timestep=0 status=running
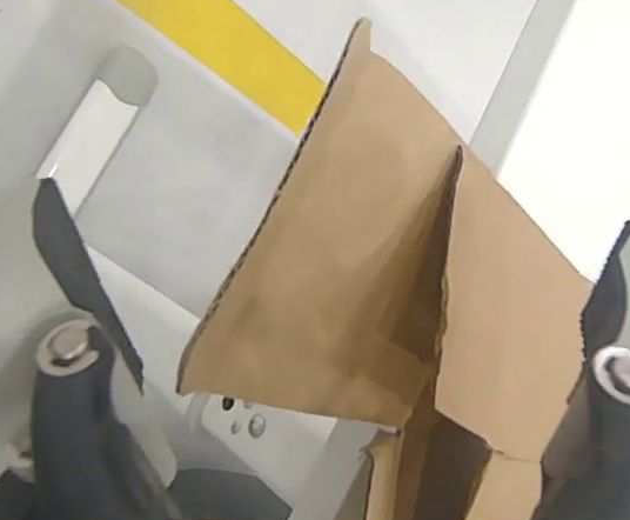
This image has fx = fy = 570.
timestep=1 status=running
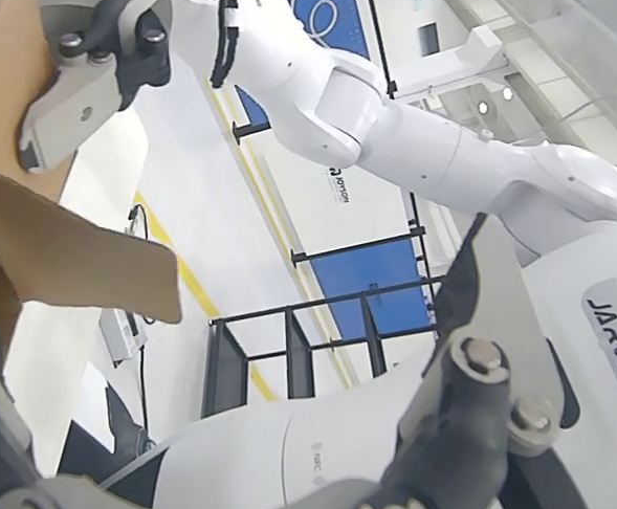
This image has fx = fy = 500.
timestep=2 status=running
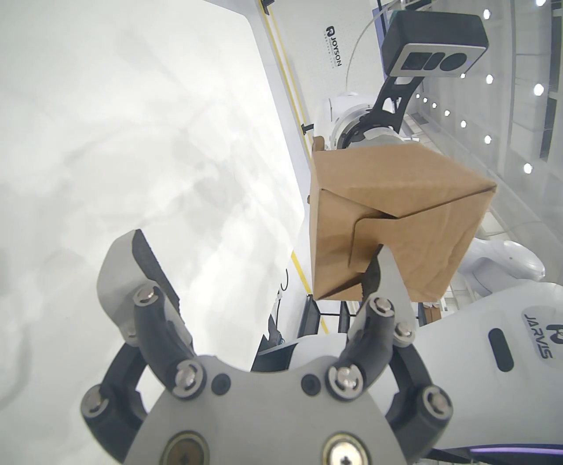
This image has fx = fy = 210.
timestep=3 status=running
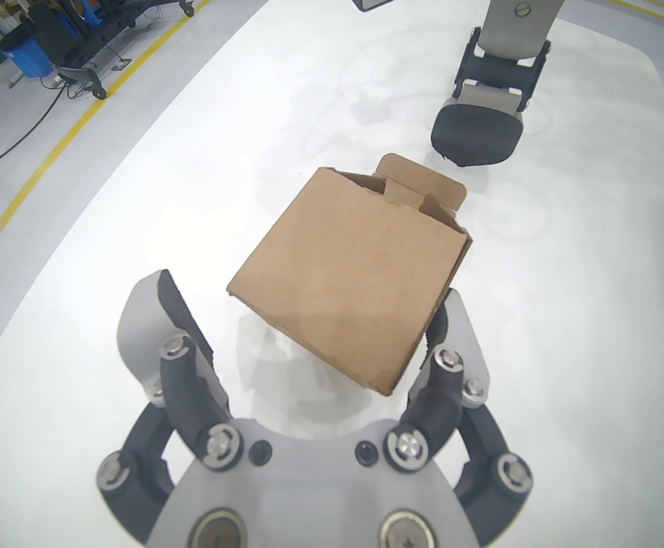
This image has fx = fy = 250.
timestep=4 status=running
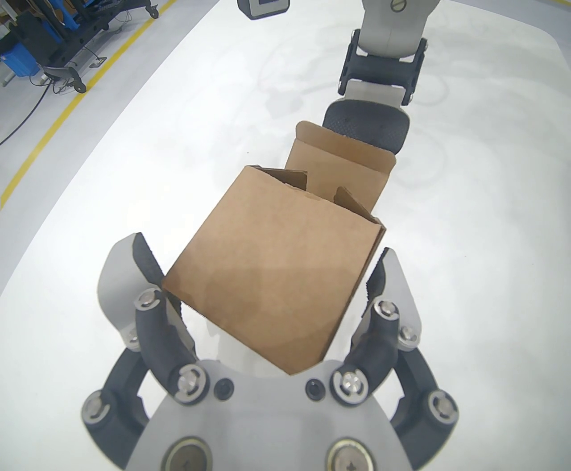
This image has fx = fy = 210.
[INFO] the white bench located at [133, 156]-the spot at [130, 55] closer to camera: the white bench located at [133, 156]
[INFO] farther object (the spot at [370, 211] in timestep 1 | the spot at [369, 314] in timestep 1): the spot at [370, 211] in timestep 1
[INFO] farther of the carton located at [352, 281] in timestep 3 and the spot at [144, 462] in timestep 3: the carton located at [352, 281] in timestep 3
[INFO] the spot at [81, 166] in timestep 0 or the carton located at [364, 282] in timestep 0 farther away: the spot at [81, 166] in timestep 0
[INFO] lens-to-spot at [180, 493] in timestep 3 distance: 50 millimeters
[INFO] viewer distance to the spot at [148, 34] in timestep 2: 255 millimeters
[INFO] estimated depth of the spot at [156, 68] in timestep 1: 188 millimeters
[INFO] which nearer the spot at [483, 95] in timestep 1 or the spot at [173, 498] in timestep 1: the spot at [173, 498] in timestep 1
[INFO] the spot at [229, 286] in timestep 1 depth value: 2740 millimeters
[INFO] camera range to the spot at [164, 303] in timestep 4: 81 millimeters
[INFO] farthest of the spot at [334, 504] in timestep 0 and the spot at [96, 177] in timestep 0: the spot at [96, 177] in timestep 0
